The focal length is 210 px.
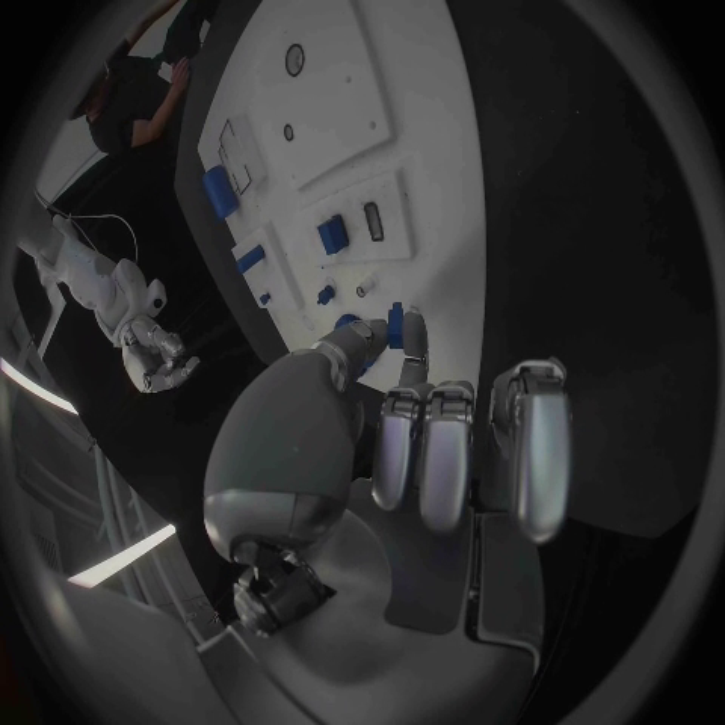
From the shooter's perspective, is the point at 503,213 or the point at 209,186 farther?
the point at 209,186

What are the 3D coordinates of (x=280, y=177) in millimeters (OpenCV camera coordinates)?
(-88, -155, 167)

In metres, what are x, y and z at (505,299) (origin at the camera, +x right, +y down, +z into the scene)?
(0.098, -0.036, 0.120)

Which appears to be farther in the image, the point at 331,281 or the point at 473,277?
the point at 331,281

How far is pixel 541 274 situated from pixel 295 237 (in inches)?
9.24

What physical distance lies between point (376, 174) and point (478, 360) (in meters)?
0.14

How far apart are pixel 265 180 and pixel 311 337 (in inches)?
7.75

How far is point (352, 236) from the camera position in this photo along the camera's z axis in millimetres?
155

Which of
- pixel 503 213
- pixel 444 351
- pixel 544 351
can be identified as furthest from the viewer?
pixel 444 351

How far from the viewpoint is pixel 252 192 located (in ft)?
0.67

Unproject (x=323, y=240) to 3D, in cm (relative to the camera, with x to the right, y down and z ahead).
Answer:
(-3.3, -8.0, 15.1)

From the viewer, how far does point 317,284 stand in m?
0.24

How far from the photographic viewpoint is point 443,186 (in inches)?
4.00

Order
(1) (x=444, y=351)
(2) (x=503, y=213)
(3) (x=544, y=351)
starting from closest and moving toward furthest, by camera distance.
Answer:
1. (2) (x=503, y=213)
2. (3) (x=544, y=351)
3. (1) (x=444, y=351)

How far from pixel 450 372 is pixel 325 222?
0.15m

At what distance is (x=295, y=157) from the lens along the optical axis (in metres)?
0.14

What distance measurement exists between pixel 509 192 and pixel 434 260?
0.06 metres

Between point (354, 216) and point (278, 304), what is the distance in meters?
0.21

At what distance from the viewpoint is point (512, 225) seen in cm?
9.2

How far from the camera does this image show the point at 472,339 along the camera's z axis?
0.502 ft

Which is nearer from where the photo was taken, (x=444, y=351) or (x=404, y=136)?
(x=404, y=136)

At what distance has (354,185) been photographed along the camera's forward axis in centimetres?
12.6

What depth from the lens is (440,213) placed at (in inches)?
4.45
